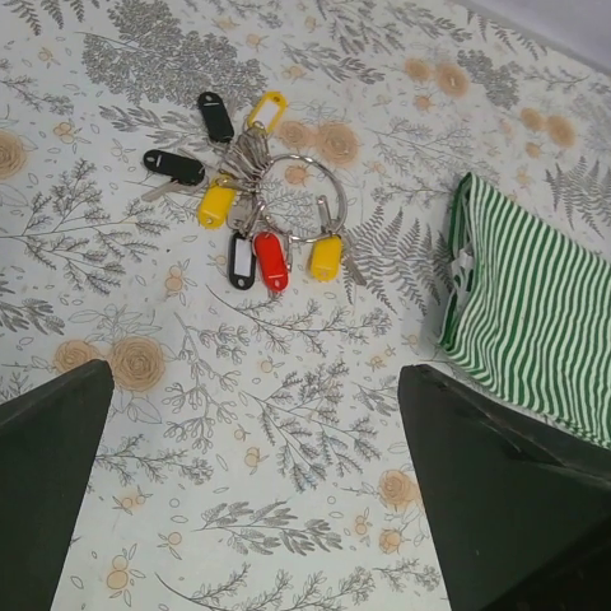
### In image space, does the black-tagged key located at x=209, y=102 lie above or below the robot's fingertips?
Above

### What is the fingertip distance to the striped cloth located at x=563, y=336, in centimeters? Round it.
Approximately 43cm

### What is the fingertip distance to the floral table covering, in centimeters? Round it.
Approximately 23cm

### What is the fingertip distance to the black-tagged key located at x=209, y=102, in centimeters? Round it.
Approximately 33cm

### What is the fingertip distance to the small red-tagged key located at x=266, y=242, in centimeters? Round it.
Approximately 26cm

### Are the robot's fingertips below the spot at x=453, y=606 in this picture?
No

